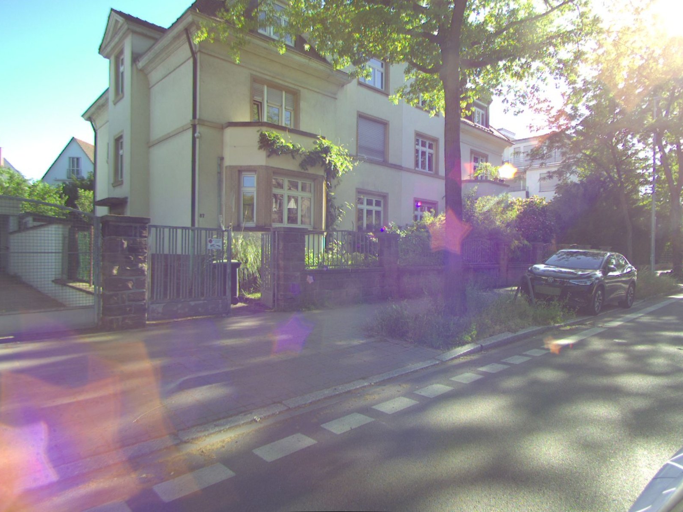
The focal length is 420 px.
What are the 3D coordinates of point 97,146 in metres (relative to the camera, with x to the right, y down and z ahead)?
(-12.64, -5.47, 21.81)

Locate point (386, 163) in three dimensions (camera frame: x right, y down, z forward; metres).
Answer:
(2.05, -4.02, 19.12)

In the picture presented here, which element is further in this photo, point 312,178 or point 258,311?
point 312,178

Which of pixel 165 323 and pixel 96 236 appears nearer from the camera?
pixel 96 236

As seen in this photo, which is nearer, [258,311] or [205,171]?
[258,311]

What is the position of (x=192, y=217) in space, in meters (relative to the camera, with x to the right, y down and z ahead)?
(-4.61, -1.16, 13.12)

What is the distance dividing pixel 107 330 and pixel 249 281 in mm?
5275

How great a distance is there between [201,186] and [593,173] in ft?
102

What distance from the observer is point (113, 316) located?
272 inches

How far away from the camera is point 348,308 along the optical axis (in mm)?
9698

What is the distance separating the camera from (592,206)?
90.5ft

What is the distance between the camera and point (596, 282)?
10.4m

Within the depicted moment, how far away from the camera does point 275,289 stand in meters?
9.45

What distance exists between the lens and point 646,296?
1468cm

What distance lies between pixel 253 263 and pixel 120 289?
5.38m

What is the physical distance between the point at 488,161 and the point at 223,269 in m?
18.6

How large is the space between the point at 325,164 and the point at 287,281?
21.4 feet

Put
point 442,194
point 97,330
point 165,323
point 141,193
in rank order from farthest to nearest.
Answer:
point 442,194 > point 141,193 > point 165,323 > point 97,330

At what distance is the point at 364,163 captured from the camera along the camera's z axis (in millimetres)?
18149

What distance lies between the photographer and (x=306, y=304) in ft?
31.5

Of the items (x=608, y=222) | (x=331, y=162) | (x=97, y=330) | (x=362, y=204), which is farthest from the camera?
(x=608, y=222)

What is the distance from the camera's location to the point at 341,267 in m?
10.3

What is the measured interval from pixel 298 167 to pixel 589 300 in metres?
9.28
